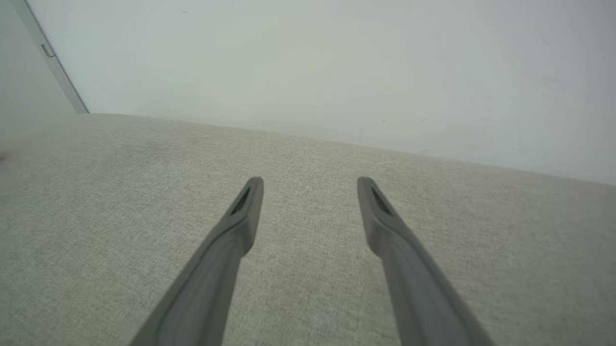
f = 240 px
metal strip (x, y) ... (53, 63)
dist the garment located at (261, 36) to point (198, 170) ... not visible
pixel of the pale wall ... (308, 63)
